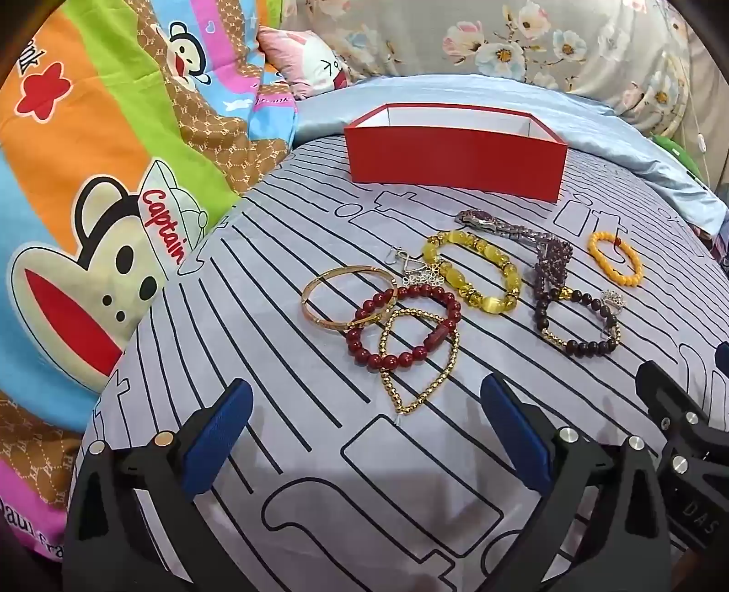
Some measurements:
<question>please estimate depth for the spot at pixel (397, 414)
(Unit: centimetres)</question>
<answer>Around 12.4 cm.</answer>
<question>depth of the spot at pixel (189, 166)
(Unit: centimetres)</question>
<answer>The depth is 26.2 cm.</answer>
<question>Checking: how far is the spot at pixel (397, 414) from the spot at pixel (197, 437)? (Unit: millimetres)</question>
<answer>It's about 88 mm.</answer>
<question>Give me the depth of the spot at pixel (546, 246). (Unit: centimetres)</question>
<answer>Somewhere near 18.3 cm.</answer>
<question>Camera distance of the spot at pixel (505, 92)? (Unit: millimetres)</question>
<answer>Somewhere near 720 mm.</answer>
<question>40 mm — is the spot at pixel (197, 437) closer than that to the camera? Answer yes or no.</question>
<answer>no</answer>
